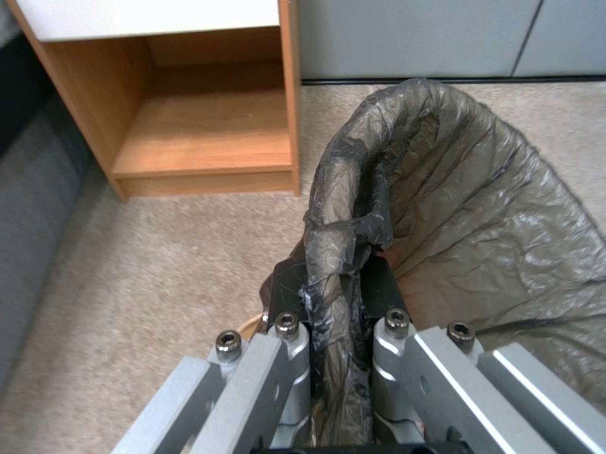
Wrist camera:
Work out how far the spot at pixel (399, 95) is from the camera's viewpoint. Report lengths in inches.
It's 5.8 in away.

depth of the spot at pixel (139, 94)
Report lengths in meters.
The depth is 0.726 m.

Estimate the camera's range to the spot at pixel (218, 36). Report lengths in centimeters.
The depth is 76.7 cm.

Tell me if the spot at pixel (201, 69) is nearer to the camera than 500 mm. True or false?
False.

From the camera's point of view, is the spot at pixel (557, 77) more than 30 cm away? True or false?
True.

